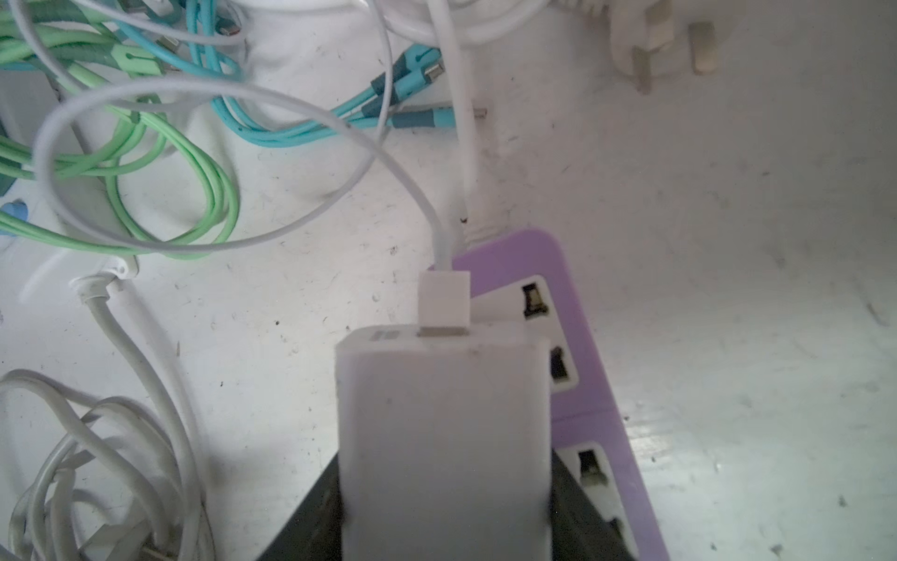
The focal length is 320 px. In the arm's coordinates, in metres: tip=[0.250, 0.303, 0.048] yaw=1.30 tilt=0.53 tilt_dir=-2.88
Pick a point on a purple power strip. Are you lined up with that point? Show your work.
Purple power strip: pixel (528, 254)
Spot straight below the gripper: (443, 455)
Offset right in the picture ≈ 0.024 m
Offset up in the picture ≈ 0.056 m
Picture right, in the arm's axes = (cos(yaw), sin(yaw)) = (cos(1.30), sin(1.30)) = (0.267, 0.964)
Picture up, in the arm's axes = (-sin(yaw), cos(yaw)) = (-0.964, 0.267)
Move = offset right · picture right + offset up · picture up = 0.024 · (0.267, 0.964) + 0.056 · (-0.964, 0.267) = (-0.048, 0.038) m
Goal = tip + move = (0.250, 0.303) + (-0.048, 0.038) = (0.202, 0.341) m
Length of the move = √((-0.048)² + 0.038²) = 0.061 m
Lined up (within 0.02 m)? 0.061 ≥ 0.02, so no
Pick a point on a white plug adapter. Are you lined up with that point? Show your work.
White plug adapter: pixel (440, 402)
Spot straight below the gripper: (443, 455)
Offset right in the picture ≈ 0.007 m
Offset up in the picture ≈ 0.025 m
Picture right, in the arm's axes = (cos(yaw), sin(yaw)) = (cos(1.30), sin(1.30)) = (0.267, 0.964)
Picture up, in the arm's axes = (-sin(yaw), cos(yaw)) = (-0.964, 0.267)
Move = offset right · picture right + offset up · picture up = 0.007 · (0.267, 0.964) + 0.025 · (-0.964, 0.267) = (-0.022, 0.013) m
Goal = tip + move = (0.250, 0.303) + (-0.022, 0.013) = (0.228, 0.316) m
Length of the move = √((-0.022)² + 0.013²) = 0.026 m
Lined up (within 0.02 m)? 0.026 ≥ 0.02, so no
